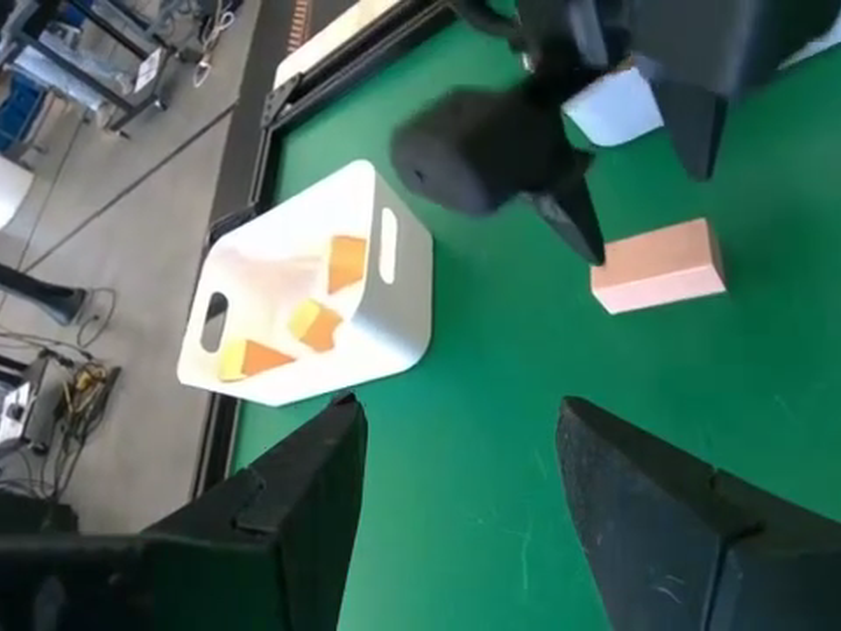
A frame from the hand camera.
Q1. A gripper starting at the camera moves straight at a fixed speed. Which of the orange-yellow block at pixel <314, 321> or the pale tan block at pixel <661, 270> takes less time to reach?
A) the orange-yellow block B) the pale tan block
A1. B)

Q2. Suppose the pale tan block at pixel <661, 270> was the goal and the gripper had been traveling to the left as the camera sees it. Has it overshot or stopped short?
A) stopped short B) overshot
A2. B)

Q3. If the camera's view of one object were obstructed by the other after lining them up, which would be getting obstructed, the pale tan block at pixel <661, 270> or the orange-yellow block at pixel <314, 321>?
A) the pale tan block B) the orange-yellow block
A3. B)

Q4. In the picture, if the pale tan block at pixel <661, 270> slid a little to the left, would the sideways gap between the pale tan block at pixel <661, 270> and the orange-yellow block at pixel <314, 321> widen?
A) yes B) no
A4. B)

